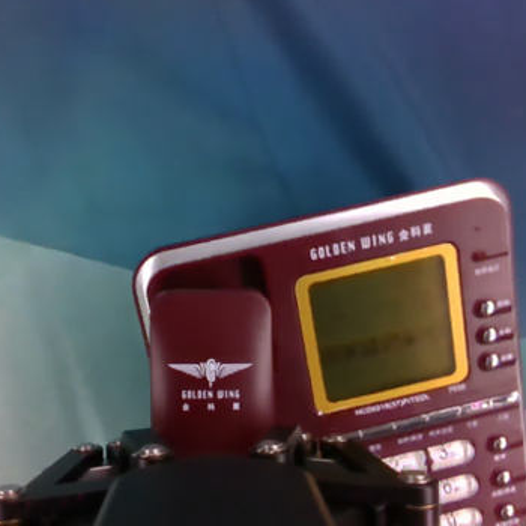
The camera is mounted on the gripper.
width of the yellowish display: 7.2 cm
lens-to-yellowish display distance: 30.0 cm
